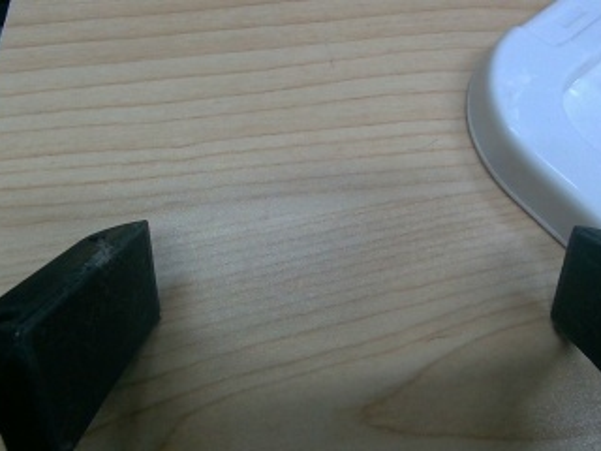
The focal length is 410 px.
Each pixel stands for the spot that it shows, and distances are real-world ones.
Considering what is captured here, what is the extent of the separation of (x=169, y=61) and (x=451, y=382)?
125 mm

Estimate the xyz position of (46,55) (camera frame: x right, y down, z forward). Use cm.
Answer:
(-8.3, -5.6, 13.6)

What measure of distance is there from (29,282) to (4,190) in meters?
0.068

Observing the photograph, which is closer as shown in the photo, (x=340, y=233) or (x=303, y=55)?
(x=340, y=233)

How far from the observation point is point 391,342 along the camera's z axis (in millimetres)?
95

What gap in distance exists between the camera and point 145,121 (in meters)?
0.124

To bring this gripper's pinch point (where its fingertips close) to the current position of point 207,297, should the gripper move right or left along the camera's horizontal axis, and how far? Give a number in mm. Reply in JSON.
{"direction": "left", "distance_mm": 37}

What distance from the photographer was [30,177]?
0.384 ft

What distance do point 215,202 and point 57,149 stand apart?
2.00 inches

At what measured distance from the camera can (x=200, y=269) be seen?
10.4cm

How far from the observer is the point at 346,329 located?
0.097 m

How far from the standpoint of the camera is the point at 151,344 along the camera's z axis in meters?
0.097

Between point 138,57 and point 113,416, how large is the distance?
0.351ft

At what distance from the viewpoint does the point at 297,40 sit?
13.6 cm

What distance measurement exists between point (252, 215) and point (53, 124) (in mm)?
69

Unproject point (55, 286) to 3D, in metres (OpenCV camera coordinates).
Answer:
(-0.037, 0.009, 0.063)

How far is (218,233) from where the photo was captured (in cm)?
10.8

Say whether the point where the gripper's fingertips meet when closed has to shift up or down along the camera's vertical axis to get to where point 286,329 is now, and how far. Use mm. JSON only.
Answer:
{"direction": "down", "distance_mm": 17}

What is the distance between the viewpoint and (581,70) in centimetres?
11.3

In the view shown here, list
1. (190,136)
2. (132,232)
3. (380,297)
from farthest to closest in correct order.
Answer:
(190,136), (380,297), (132,232)

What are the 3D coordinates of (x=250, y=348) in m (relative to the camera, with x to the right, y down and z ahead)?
(-0.012, 0.029, 0.096)

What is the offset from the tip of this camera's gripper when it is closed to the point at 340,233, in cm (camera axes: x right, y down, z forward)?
(-0.4, -0.5, -0.6)

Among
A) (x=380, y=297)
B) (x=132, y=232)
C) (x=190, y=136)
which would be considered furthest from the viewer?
(x=190, y=136)

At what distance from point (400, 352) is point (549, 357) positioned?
0.035m

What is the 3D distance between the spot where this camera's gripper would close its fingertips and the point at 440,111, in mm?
52

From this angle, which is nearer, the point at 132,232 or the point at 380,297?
the point at 132,232
